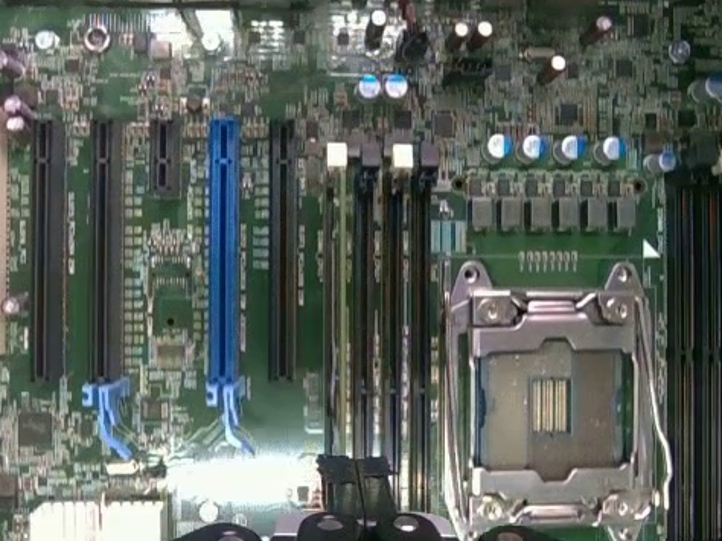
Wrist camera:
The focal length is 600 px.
> please estimate depth for the spot at column 666, row 528
Tell me briefly.
It's 9.0 inches away.
> how far between the spot at column 29, row 364 and the spot at column 666, row 528
Tell me briefly.
Straight line: 9.4 inches.
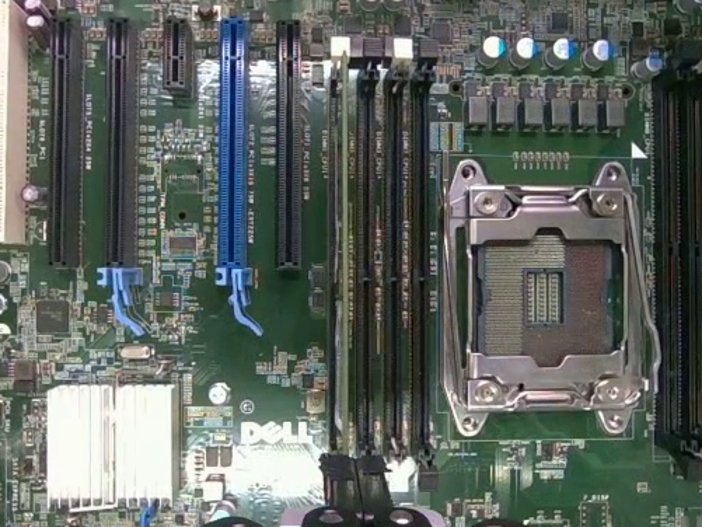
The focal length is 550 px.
> please estimate depth for the spot at column 526, row 157
Tell me briefly.
It's 8.4 inches away.
> how far between the spot at column 238, row 87 and the spot at column 450, row 381
Tell me briefly.
Straight line: 5.3 inches.
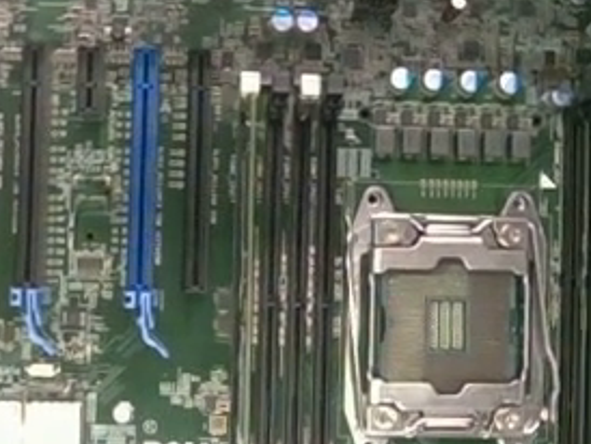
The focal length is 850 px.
> please estimate depth for the spot at column 63, row 212
Tell me briefly.
It's 12.5 inches away.
> how far between the spot at column 95, row 236 and the spot at column 393, row 298
Tell me briefly.
Straight line: 4.5 inches.
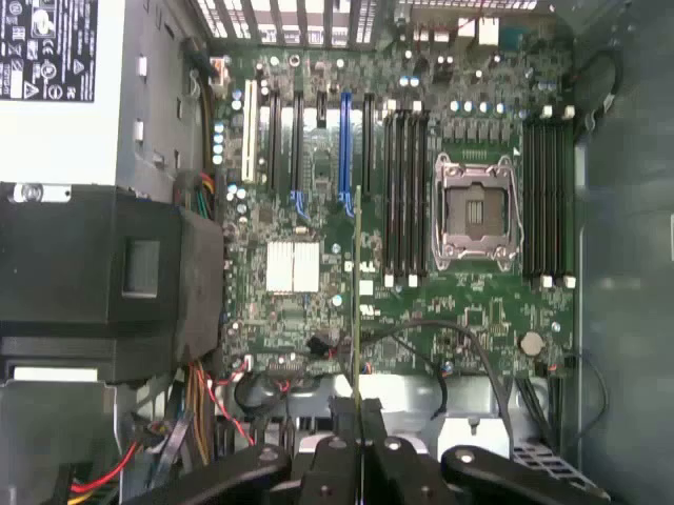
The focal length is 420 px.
> please estimate depth for the spot at column 243, row 194
Tell me briefly.
It's 14.2 inches away.
> how far between the spot at column 550, row 39 and the spot at column 283, row 306
Tell me briefly.
Straight line: 12.8 inches.
